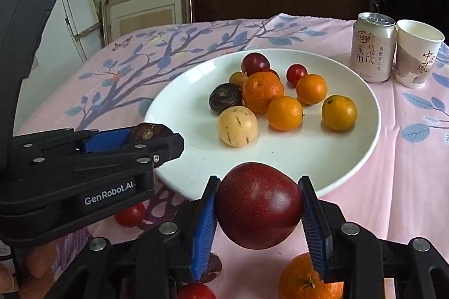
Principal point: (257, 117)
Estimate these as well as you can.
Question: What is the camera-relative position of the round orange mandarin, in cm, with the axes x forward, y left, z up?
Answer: (11.7, -2.8, -9.9)

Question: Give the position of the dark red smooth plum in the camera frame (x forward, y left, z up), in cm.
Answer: (9.5, 0.1, -3.3)

